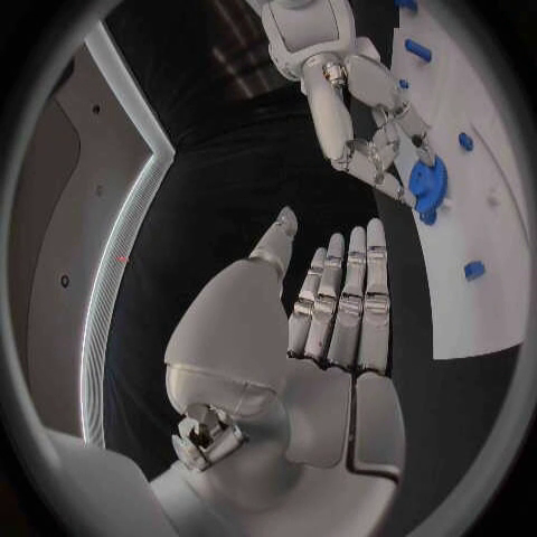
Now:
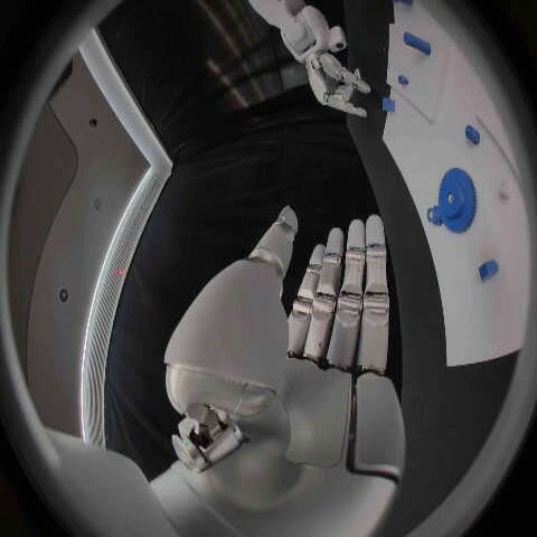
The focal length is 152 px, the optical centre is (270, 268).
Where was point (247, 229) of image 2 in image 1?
[248, 221]
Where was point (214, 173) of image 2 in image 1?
[216, 163]
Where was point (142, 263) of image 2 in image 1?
[143, 250]
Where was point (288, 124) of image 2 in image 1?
[292, 117]
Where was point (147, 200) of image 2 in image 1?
[148, 188]
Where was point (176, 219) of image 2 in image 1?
[177, 208]
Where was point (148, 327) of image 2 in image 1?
[148, 314]
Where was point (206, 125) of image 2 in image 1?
[209, 114]
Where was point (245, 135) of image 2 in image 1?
[249, 126]
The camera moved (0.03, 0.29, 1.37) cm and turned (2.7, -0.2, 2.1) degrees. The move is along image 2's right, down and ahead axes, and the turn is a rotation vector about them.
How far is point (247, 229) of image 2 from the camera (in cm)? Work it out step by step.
Match in image 1: (248, 221)
Lens distortion: too large to triangulate
Depth ≈ 75.2 cm
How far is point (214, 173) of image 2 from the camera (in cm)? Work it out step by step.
Match in image 1: (216, 163)
Lens distortion: too large to triangulate
Depth ≈ 105.1 cm
